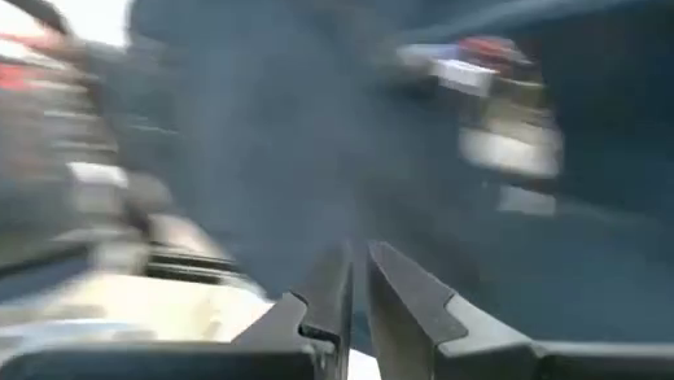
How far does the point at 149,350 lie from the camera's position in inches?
1.33

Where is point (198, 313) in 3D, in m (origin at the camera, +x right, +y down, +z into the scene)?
(-0.234, 0.208, 0.698)

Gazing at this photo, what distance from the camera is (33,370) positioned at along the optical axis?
3.3cm

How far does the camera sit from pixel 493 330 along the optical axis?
0.06 metres

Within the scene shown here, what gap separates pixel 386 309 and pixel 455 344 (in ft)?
0.09

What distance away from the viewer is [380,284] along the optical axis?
3.56 inches

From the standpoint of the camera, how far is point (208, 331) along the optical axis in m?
0.66

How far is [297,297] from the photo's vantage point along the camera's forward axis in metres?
0.07

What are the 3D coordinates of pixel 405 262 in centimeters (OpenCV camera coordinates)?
(1.4, 1.5, 8.9)

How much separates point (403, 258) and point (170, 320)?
68.0 cm

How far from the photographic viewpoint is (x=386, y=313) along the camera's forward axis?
3.43 inches

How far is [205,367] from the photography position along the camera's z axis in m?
0.03

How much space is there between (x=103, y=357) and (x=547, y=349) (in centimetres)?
4.0

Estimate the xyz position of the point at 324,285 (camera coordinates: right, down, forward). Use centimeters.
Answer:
(-0.2, 1.8, 7.7)

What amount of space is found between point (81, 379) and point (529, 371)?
0.04 m

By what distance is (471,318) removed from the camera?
67mm
